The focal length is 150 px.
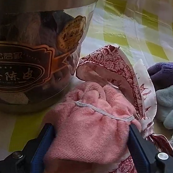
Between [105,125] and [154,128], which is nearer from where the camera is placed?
[105,125]

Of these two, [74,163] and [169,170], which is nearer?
[169,170]

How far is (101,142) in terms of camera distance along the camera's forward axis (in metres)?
0.085

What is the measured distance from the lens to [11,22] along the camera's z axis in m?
0.070

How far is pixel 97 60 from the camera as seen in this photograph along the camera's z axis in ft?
0.567

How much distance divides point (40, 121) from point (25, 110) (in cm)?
2.0

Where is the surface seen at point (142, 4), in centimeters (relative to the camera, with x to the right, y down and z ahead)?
(15.6, -23.3, 35.2)

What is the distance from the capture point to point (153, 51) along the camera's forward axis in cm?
31.5

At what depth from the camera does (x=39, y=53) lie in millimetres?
93

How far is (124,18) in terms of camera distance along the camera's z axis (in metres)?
0.345

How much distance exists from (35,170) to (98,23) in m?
0.312

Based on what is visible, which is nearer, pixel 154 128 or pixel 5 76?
pixel 5 76

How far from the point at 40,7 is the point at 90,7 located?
0.147ft

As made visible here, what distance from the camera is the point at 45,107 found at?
155 millimetres

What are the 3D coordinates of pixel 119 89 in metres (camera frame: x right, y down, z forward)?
(0.036, 0.003, 0.159)

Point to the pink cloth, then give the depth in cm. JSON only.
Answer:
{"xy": [89, 125], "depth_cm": 9.2}

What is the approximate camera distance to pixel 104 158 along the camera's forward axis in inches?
3.20

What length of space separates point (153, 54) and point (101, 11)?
159 mm
